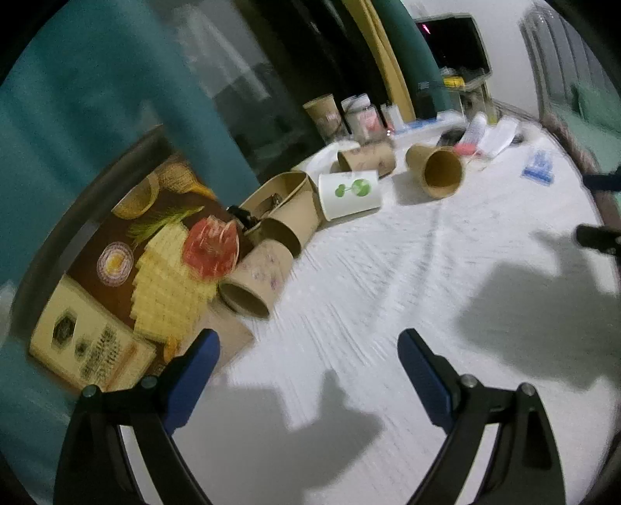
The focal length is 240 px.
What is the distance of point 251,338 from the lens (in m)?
0.270

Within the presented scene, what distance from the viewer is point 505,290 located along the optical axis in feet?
0.558

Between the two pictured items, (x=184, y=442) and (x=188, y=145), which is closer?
(x=184, y=442)

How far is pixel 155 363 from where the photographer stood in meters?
0.246

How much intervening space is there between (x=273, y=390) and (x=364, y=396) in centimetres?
9.5

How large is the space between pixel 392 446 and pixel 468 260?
19.5 cm

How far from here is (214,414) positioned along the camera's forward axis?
0.223m

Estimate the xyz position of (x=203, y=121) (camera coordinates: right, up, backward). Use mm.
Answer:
(-168, 233, -310)

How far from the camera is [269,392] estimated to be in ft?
0.718

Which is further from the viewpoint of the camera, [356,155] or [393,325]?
[356,155]

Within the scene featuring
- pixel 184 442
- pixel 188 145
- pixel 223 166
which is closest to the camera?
pixel 184 442

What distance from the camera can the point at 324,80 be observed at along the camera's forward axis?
2.687 ft

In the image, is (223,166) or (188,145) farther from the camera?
(223,166)

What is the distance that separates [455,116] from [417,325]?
0.487 meters

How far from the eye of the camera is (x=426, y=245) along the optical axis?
252 mm

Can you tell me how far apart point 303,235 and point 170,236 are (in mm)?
174

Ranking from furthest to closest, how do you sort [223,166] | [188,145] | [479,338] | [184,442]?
[223,166]
[188,145]
[184,442]
[479,338]

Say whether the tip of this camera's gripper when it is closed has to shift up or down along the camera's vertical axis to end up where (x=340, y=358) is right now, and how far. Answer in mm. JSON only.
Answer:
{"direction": "down", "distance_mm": 54}

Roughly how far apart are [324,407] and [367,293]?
4.98 inches

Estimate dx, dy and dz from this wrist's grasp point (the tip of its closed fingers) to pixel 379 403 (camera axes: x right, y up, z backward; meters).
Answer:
(0.060, -0.080, -0.037)

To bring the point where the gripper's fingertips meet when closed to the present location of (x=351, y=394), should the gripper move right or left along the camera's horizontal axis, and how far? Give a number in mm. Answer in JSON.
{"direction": "right", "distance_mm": 39}

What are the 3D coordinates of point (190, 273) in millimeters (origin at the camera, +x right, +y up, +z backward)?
(-145, -11, -273)

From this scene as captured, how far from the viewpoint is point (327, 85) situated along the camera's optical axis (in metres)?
0.834

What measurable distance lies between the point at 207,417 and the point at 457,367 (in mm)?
267

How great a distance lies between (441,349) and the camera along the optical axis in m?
0.173

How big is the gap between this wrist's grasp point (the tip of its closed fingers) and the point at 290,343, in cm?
13.2

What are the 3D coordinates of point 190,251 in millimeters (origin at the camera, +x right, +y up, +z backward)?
(-143, 16, -269)
